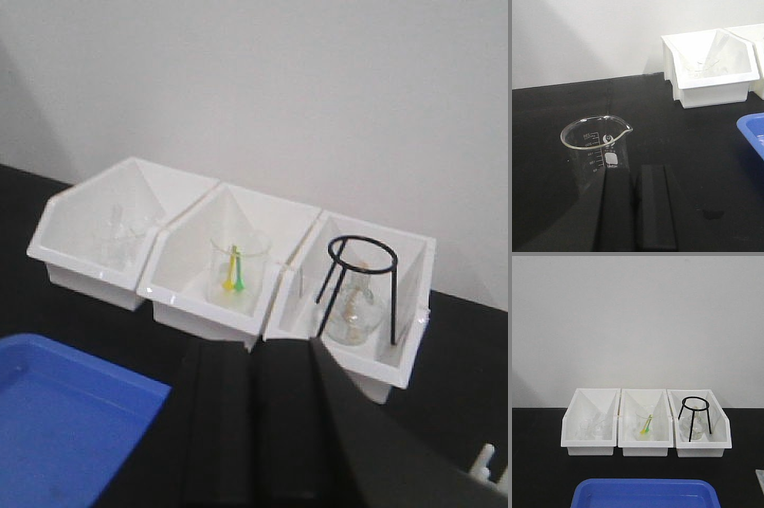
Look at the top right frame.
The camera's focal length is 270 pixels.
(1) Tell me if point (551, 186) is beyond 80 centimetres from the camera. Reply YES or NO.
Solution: NO.
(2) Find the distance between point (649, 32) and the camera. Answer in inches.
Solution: Roughly 29.6 inches.
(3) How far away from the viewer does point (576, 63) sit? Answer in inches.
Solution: Roughly 31.0 inches.
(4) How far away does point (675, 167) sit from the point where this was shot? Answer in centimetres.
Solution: Roughly 40.6 centimetres.
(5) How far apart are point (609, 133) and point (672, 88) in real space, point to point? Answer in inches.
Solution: Roughly 13.9 inches.
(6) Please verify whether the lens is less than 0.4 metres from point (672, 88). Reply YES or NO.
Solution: NO.
